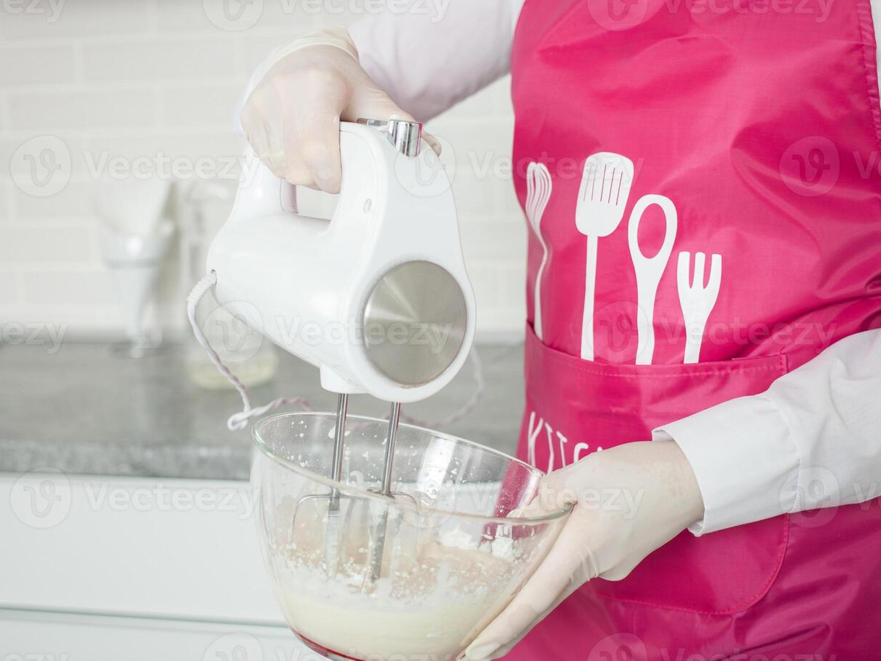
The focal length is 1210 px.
[request] Determine the length of the white hand mixer. Answer in centimeters.
[reply] 25.8 cm
[request] How far should the jaws open to grab the shirt cuff near (x=739, y=460), in centimeters?
[reply] 7.5 cm
[request] How far does the camera sit from the clear glass bowl, in centimeters?
[reply] 66.3 cm
